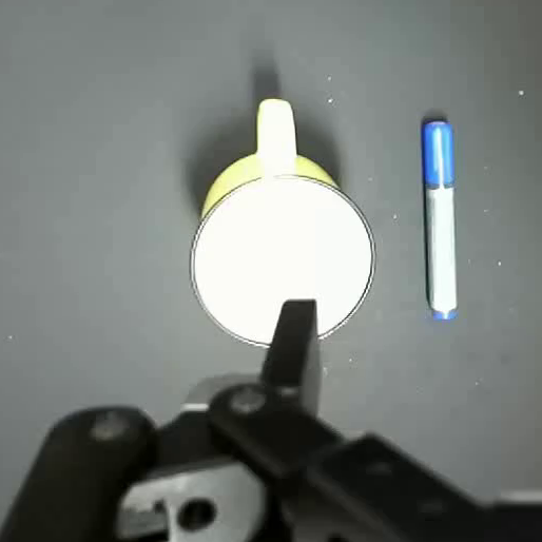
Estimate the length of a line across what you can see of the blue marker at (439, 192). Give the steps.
Actual size ≈ 13.2 cm
Opposite edges: (437, 121), (444, 319)
Size in the image = √((444 - 437)² + (319 - 121)²) = 198 px
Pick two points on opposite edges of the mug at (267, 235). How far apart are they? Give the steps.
Actual size ≈ 9.1 cm
Opposite edges: (192, 286), (339, 188)
Size in the image = √((339 - 192)² + (286 - 188)²) = 177 px
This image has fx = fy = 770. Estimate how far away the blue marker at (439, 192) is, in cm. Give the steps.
Depth = focal length × actual size / size in the image = 770 × 13.2 / 198 = 51.3 cm
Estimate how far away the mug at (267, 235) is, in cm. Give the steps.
Depth = focal length × actual size / size in the image = 770 × 9.1 / 177 = 39.6 cm
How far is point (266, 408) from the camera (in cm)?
11.3
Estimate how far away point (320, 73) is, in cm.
45.9
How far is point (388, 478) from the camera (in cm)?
9.1
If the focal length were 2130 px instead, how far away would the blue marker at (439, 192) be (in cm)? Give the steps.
Depth = focal length × actual size / size in the image = 2130 × 13.2 / 198 = 142.0 cm
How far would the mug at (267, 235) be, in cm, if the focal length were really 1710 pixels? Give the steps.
Depth = focal length × actual size / size in the image = 1710 × 9.1 / 177 = 87.9 cm
